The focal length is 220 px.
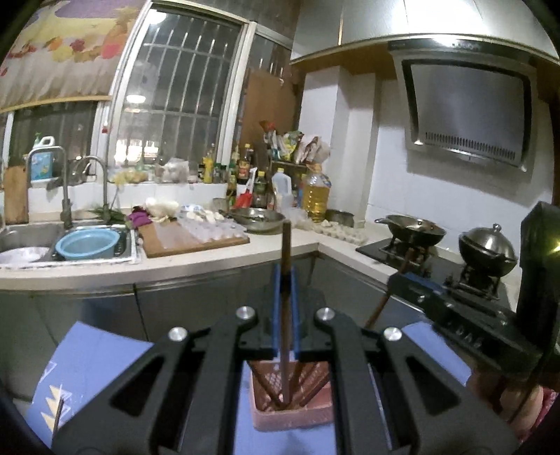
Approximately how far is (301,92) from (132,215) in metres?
1.373

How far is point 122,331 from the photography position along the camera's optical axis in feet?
1.536

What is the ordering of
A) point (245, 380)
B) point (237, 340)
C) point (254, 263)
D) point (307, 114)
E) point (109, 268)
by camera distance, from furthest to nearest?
point (307, 114) > point (254, 263) > point (109, 268) > point (245, 380) > point (237, 340)

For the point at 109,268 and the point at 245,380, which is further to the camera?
the point at 109,268

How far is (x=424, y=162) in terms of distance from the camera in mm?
1015

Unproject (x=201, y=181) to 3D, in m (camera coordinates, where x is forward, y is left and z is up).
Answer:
(1.112, 0.448, 0.223)

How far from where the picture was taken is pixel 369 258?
0.826 metres

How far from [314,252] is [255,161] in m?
0.638

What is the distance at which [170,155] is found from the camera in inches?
44.26

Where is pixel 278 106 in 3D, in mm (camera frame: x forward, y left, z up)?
(1333, 35, 787)

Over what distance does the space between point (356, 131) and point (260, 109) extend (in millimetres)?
625

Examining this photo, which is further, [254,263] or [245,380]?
[254,263]

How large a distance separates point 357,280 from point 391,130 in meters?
0.941

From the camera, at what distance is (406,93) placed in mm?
792

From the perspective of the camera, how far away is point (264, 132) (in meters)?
1.188

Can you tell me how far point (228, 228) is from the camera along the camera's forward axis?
0.807 m

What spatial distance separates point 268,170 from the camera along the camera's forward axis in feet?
3.776
